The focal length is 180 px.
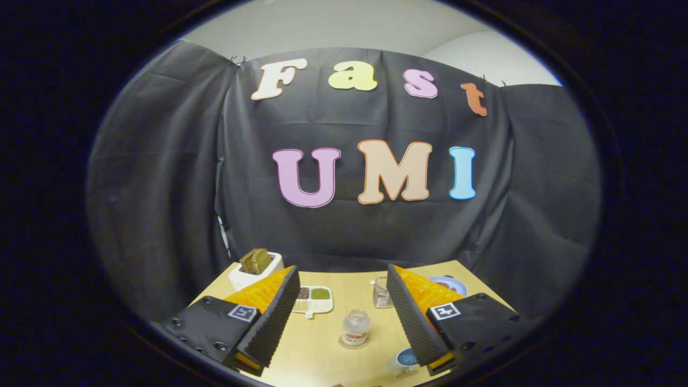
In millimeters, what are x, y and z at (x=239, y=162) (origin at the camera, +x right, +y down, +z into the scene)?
(-517, -210, 711)

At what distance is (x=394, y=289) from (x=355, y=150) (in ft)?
2.210

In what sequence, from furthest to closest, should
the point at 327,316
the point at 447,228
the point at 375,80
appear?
the point at 447,228 > the point at 375,80 > the point at 327,316

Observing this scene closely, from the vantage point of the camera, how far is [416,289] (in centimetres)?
9.7

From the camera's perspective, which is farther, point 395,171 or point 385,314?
point 395,171

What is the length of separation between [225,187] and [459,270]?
1211mm

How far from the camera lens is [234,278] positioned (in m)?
0.374

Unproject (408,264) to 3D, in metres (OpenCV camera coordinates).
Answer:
(0.307, 0.372, 0.804)

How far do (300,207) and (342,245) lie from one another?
0.280 m

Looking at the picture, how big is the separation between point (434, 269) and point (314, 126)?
90.0 cm

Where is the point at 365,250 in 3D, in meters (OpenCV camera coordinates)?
(0.082, 0.271, 0.793)

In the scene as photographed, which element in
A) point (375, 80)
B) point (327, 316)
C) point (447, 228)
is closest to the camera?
point (327, 316)

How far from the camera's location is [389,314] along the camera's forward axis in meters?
0.431

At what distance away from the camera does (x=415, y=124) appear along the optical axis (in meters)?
0.693

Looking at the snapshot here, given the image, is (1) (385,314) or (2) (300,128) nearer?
(1) (385,314)

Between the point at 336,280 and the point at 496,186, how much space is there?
3.346ft

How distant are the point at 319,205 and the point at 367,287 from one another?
43.4cm

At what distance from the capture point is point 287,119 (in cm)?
68.2

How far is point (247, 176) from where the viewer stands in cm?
72.4

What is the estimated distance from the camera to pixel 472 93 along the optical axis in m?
0.655

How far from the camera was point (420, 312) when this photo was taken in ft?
0.228

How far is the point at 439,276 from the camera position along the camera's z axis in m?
0.613
